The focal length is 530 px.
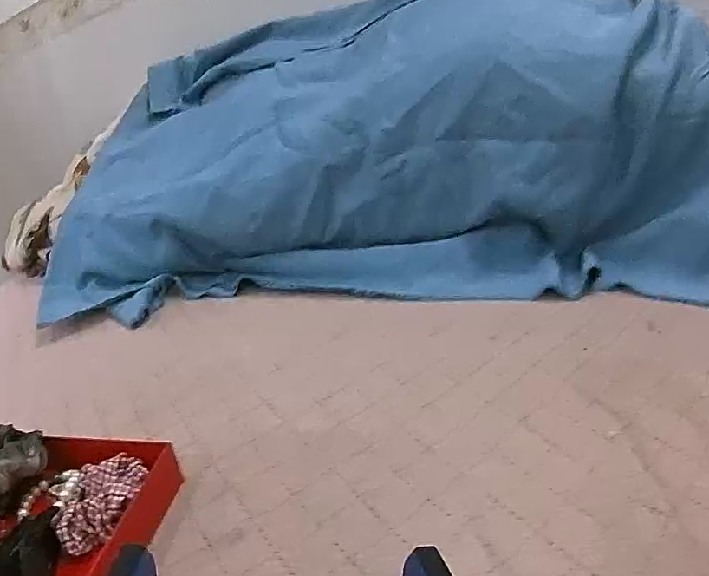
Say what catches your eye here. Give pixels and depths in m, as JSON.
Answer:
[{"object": "pink bed", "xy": [461, 442], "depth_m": 0.365}]

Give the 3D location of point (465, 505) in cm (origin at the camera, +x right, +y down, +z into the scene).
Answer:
(7.3, 13.3, 31.1)

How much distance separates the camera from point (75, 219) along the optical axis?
73.0 cm

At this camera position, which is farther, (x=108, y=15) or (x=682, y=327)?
(x=108, y=15)

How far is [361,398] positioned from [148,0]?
0.889m

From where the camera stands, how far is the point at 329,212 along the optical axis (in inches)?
24.82

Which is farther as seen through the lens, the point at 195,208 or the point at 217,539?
the point at 195,208

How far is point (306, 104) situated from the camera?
702 mm

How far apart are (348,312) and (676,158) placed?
44.1 centimetres

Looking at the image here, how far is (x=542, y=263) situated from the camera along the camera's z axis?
58.8 centimetres

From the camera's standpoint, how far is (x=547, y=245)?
60.5 cm

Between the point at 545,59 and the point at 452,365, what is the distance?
1.234ft

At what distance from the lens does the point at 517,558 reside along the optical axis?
26.7 centimetres

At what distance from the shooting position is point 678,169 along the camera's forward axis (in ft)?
1.800

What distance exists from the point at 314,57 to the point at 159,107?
290 mm

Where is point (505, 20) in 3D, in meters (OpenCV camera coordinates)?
(0.197, -0.346, 0.597)

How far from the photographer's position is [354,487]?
337mm

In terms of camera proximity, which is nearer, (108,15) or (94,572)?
(94,572)
